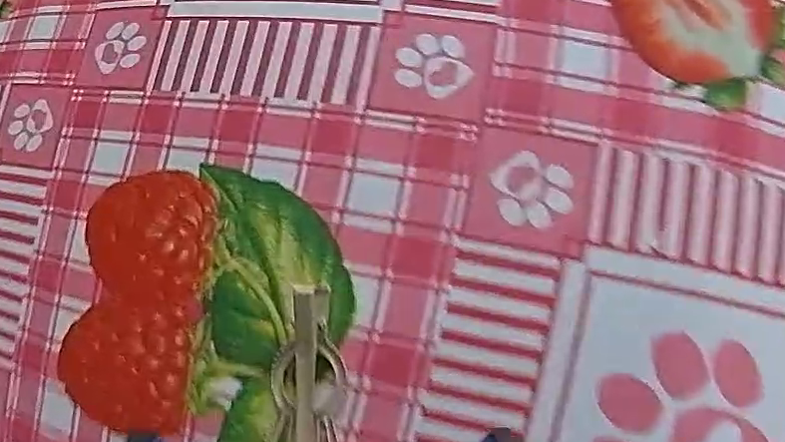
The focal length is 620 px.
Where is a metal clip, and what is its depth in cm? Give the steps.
Position in the image: (304, 415)
Opposite edges: (272, 396), (340, 403)
Apparent size = sqrt((340 - 272)^2 + (403 - 396)^2) = 68 px
Real size ≈ 1.8 cm
Depth = focal length * real size / apparent size = 620 * 1.8 / 68 = 16.4 cm
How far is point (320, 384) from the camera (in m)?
0.15
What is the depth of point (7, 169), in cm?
18.9
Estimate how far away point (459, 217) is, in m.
0.14
